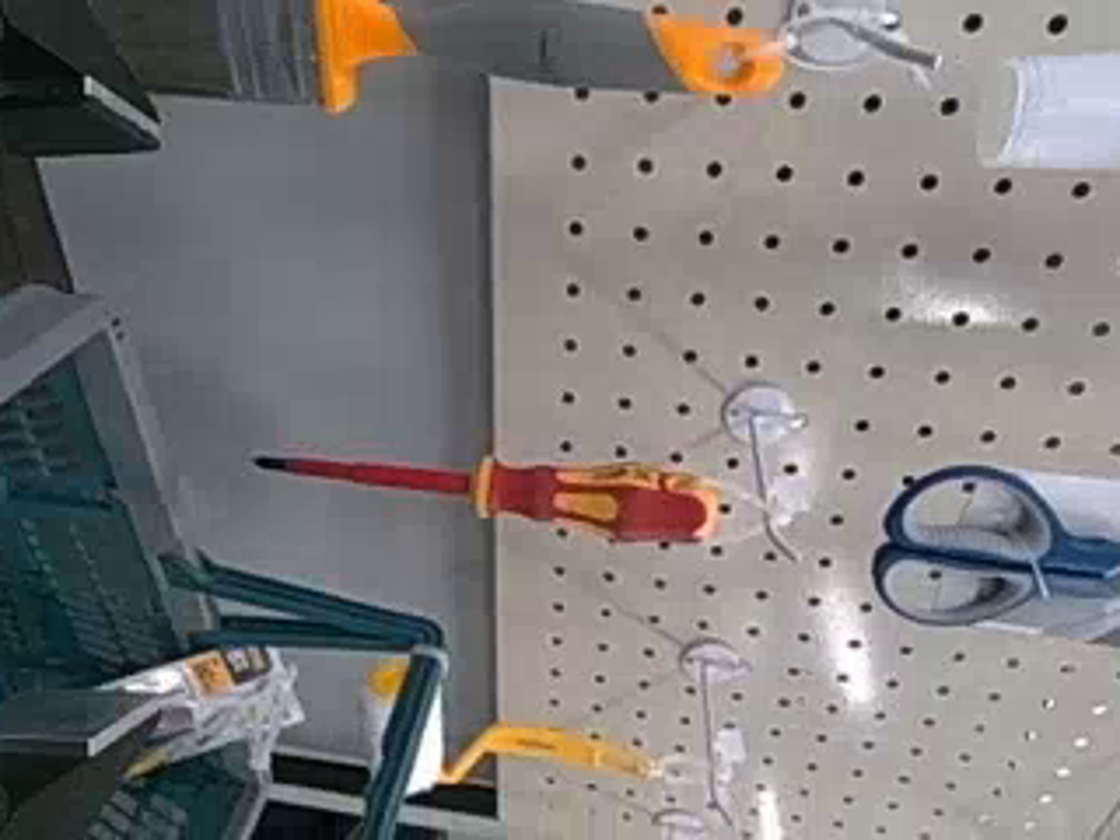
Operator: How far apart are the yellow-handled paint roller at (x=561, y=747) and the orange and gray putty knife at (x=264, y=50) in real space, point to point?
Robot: 14.2 in
